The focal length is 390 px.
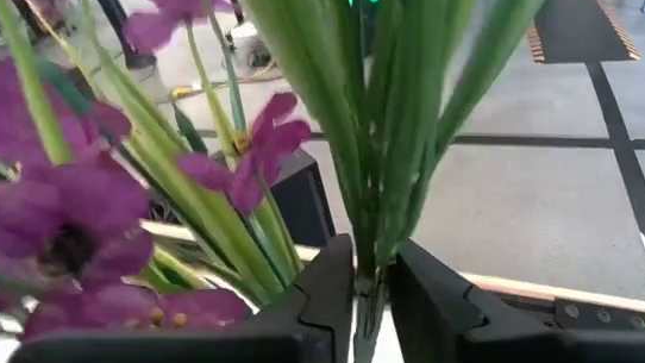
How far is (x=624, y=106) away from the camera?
1.706 metres

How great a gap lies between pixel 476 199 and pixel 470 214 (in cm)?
8.8

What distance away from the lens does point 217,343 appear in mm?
35

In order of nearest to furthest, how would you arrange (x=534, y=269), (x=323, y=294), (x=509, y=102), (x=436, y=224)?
(x=323, y=294) → (x=534, y=269) → (x=436, y=224) → (x=509, y=102)

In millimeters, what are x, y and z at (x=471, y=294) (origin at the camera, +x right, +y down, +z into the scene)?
(27, 21, 69)

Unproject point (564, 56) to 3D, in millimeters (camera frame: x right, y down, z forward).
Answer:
(1371, -707, 2108)

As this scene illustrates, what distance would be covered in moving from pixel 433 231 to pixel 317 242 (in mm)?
541

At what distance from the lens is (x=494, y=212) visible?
4.636ft

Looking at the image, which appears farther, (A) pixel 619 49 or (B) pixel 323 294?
(A) pixel 619 49

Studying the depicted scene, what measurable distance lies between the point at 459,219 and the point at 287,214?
76.5 cm

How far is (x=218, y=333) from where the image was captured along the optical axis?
0.036 m

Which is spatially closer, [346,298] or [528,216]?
[346,298]

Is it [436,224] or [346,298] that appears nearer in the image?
[346,298]

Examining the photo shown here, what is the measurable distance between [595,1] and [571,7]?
166 mm

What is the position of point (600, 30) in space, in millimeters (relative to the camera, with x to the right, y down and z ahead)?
(1690, -919, 2254)

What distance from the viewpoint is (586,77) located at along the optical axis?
192.5 cm

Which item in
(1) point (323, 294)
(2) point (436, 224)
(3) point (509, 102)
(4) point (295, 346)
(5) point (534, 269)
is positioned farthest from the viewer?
(3) point (509, 102)

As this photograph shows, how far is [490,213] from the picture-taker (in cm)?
141.2

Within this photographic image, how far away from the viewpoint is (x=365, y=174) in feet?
0.305

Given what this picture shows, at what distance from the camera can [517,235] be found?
1.319m

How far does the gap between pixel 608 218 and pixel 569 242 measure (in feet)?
0.606

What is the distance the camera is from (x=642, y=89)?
69.84 inches

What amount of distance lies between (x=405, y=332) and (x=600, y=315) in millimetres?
257
